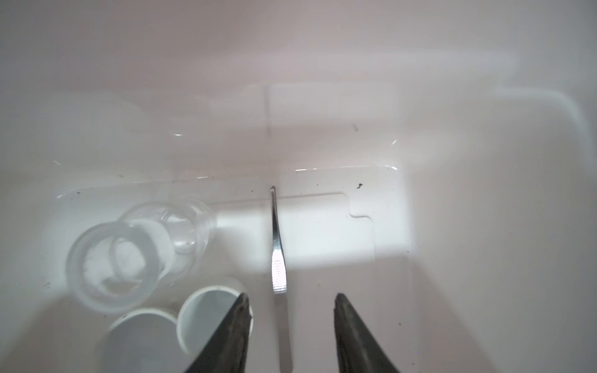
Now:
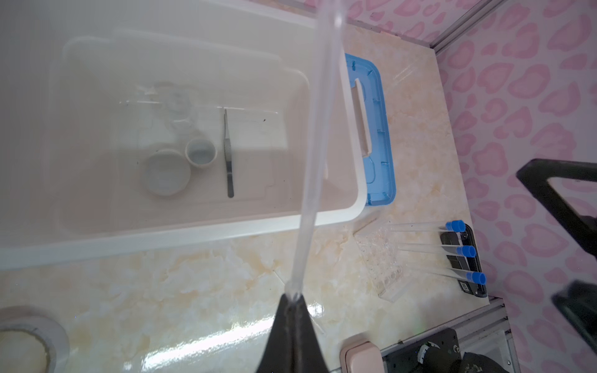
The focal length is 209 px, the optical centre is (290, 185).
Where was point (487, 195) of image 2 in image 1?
out of view
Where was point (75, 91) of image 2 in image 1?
out of view
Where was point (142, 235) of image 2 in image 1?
out of view
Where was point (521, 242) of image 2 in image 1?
out of view
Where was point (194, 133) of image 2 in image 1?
[211, 239]
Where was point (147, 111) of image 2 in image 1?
[116, 203]
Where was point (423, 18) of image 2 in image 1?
out of view
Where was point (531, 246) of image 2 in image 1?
out of view
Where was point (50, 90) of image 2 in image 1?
out of view
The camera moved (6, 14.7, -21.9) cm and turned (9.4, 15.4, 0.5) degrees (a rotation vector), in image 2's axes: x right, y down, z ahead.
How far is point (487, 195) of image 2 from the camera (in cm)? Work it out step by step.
Match in image 1: out of view, so can't triangulate
Estimated depth ≈ 58.9 cm
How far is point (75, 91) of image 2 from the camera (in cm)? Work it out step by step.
Match in image 1: out of view, so can't triangulate
Estimated depth ≈ 23.2 cm
